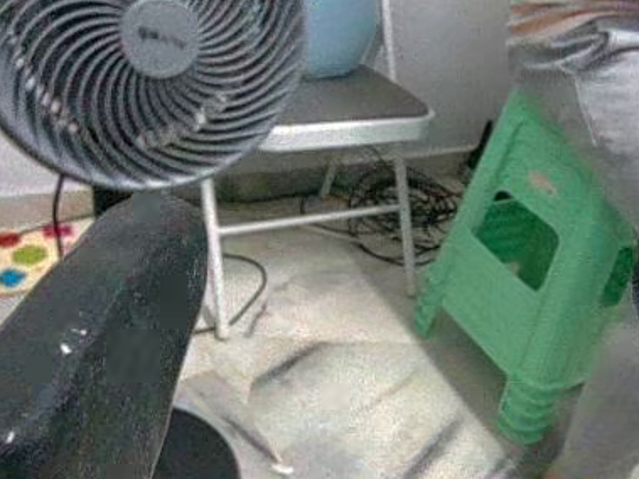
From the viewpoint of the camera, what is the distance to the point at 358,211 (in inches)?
50.92

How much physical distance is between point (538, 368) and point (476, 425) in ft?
0.52

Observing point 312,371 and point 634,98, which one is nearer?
point 634,98

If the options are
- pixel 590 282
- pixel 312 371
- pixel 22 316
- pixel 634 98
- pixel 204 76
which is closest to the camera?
pixel 22 316

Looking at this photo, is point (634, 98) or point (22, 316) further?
point (634, 98)

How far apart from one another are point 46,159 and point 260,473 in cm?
60.3

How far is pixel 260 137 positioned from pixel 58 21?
0.617 ft

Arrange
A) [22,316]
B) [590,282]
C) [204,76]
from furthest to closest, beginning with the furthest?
[590,282] → [204,76] → [22,316]

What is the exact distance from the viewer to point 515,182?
1.04 meters

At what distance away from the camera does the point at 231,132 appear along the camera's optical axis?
61.1cm

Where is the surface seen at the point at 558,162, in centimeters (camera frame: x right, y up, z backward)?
(34.2, 10.9, -95.7)

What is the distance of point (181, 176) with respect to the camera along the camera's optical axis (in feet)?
1.98

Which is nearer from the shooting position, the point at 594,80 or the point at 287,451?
the point at 594,80

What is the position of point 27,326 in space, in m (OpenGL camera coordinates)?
(-0.027, -0.008, -0.068)

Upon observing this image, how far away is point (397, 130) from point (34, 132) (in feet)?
2.31

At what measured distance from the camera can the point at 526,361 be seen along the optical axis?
3.366 ft

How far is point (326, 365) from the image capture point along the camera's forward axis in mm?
1170

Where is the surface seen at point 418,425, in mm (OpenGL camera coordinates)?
(157, -292, -1092)

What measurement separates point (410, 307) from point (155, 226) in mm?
1249

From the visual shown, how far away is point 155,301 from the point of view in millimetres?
82

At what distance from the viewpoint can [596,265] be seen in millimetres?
934

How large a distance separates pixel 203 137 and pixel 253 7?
0.12 meters

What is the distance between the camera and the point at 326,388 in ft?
3.71
